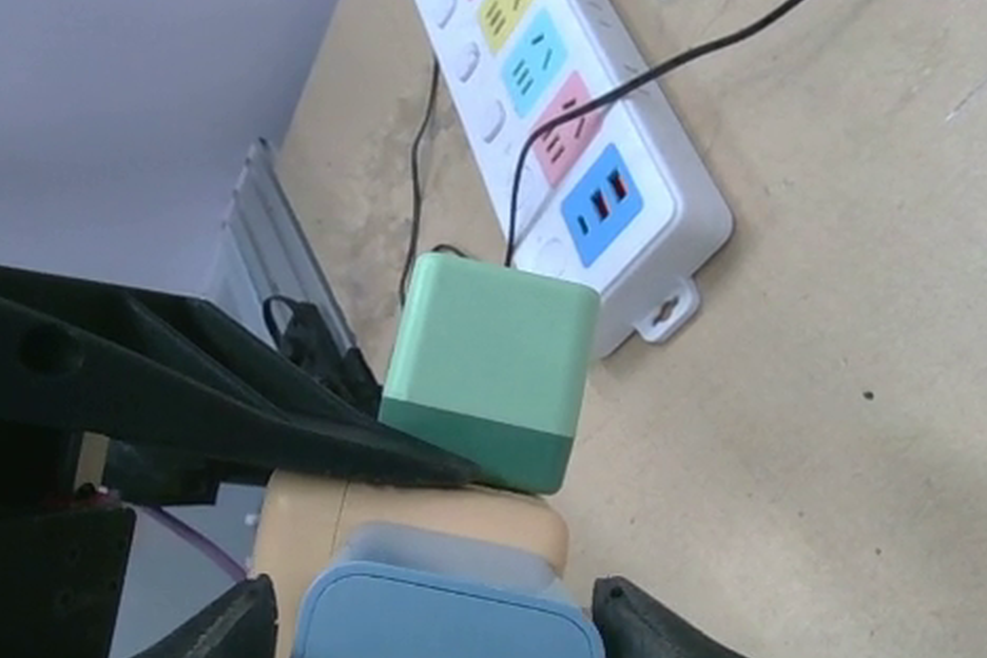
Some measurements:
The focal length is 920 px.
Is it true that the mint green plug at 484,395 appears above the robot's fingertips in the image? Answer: yes
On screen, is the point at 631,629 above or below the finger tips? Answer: below
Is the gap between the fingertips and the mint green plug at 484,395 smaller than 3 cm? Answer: no
